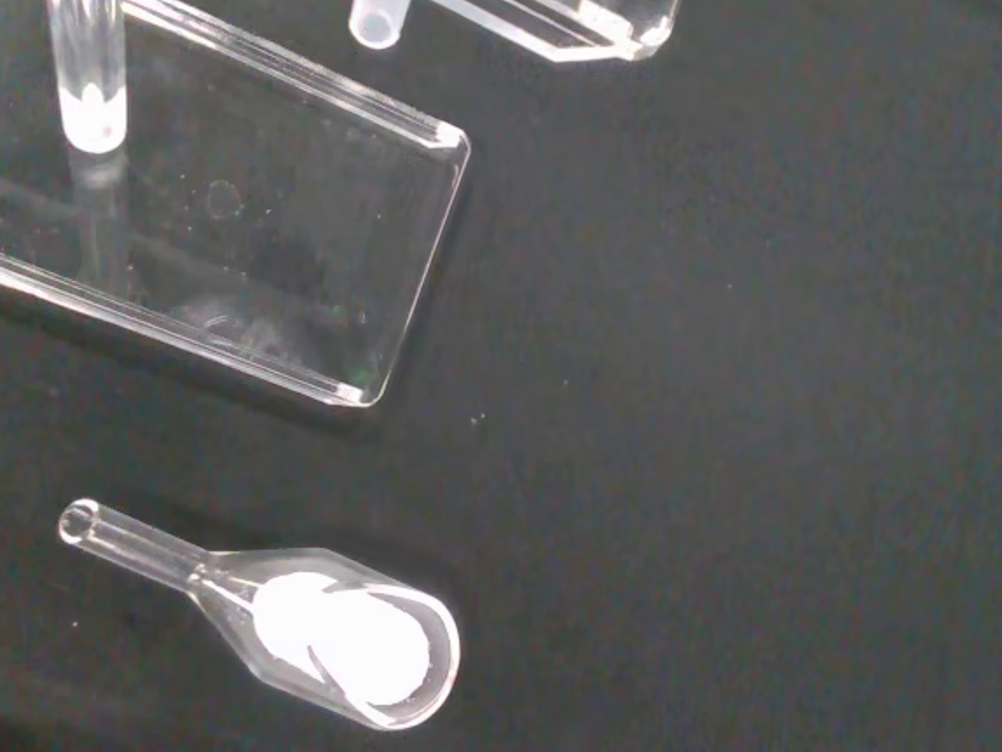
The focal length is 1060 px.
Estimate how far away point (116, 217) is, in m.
0.30
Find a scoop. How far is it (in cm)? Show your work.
Pixel: (336, 630)
Endpoints: (61, 513), (453, 685)
Size in the image = sqrt((453 - 61)^2 + (685 - 513)^2) = 428 px
True size ≈ 11.0 cm
Depth = focal length * true size / size in the image = 1060 * 11.0 / 428 = 27.2 cm
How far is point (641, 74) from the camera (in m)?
0.38
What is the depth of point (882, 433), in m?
0.37
